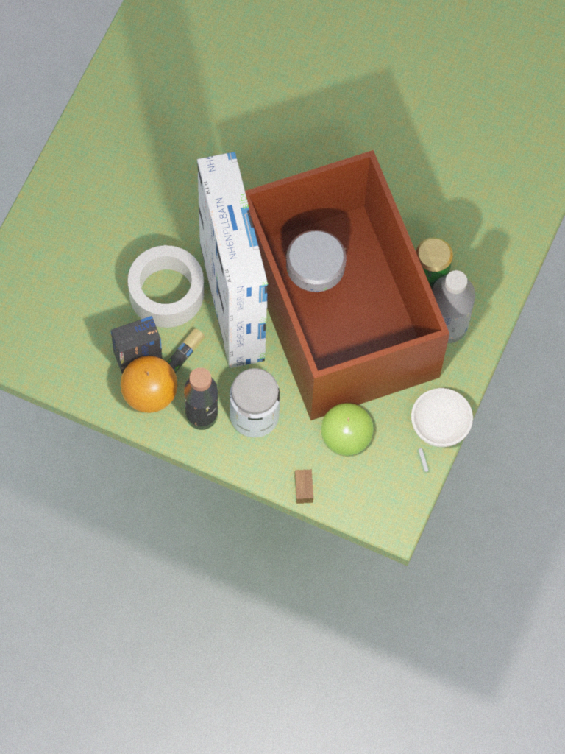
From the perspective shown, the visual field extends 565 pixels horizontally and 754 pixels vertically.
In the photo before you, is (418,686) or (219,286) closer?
(219,286)

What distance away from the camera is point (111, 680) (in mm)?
4194

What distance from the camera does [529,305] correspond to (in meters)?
4.465

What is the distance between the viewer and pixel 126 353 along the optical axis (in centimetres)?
341.5

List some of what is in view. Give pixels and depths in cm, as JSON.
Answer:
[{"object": "battery", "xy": [185, 350], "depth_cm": 347.4}, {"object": "can", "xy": [315, 261], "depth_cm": 341.9}]

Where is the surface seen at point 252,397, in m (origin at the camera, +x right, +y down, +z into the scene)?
(-0.042, 0.028, 3.359)

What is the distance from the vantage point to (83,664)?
4.203 metres

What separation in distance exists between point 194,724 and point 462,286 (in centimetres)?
115.6

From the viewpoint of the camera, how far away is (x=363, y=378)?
3.372m

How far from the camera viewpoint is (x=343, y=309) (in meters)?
3.521

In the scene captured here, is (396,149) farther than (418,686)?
No

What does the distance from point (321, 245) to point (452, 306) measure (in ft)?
0.682

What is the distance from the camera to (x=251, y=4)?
370.5cm

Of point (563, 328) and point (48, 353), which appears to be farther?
point (563, 328)

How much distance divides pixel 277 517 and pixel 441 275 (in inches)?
39.23

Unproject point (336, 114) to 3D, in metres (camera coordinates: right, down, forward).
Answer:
(0.082, -0.398, 3.639)

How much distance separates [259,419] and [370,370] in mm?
172

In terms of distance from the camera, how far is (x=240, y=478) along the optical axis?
342.7 cm
